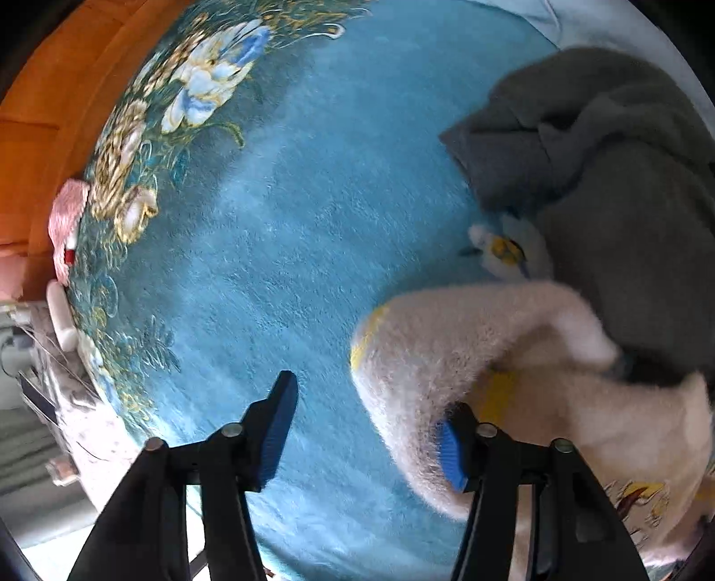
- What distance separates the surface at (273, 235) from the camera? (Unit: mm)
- I'd estimate 218 mm.
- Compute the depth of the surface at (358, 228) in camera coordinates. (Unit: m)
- That's 0.201 m.
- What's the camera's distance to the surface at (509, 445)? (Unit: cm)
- It's roughly 6.3 cm from the lens.
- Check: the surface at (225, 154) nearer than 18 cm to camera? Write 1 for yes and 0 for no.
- 0
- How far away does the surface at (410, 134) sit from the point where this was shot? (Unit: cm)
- 19.2 cm.
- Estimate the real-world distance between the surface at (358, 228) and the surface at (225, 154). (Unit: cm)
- I'd say 16.4 cm.
